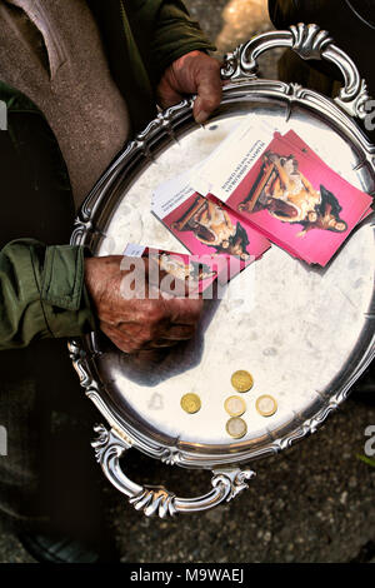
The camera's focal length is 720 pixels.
Q: How far off is the religious prayer card at (208, 225) from the engraved tray handle at (160, 494)? (Unit: cm) Tell me briefly.
A: Just about 28 cm.
Q: How far is the religious prayer card at (208, 225) from me, looking through this camera? (Unit: cm) Tell me briefly.
A: I'd say 76 cm.
Q: How far is the spot at pixel (35, 130) to the spot at pixel (189, 387)? (Unit: cm) Tell me briefly.
A: Just about 35 cm.
Q: Quick one: depth of the engraved tray handle at (160, 494)? (Unit: cm) Tell me briefly.
A: I'd say 71 cm.
Q: Please tell me the depth of the spot at pixel (264, 354) as seen from the camera. (Unit: cm) Tell me briefly.
A: I'd estimate 73 cm.
Q: The spot at pixel (189, 387) — depth? (Unit: cm) Tell me briefly.
A: The depth is 73 cm.
Q: The spot at pixel (35, 130) — depth? (Unit: cm) Tell me briefly.
A: Roughly 83 cm.
